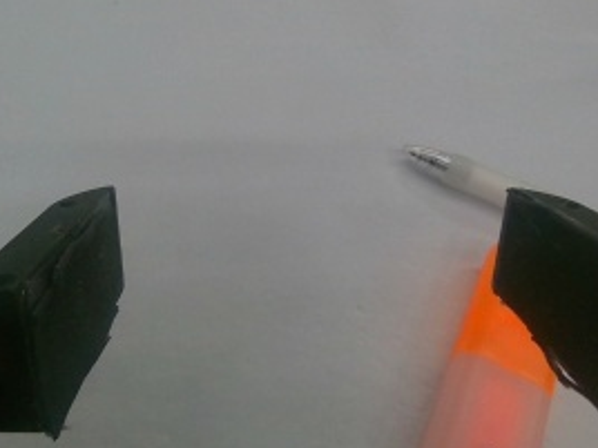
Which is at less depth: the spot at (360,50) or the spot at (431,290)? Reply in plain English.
Between the spot at (431,290) and the spot at (360,50), the nearer to the camera turns out to be the spot at (431,290).
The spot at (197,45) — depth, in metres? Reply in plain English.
The spot at (197,45) appears at a camera distance of 0.199 m.
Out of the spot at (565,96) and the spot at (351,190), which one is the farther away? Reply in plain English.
Given the spot at (565,96) and the spot at (351,190), the farther one from the lens is the spot at (565,96).
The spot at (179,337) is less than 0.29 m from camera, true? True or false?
True.
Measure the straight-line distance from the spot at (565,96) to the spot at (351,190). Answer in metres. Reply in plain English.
From the spot at (565,96) to the spot at (351,190) it is 0.116 m.
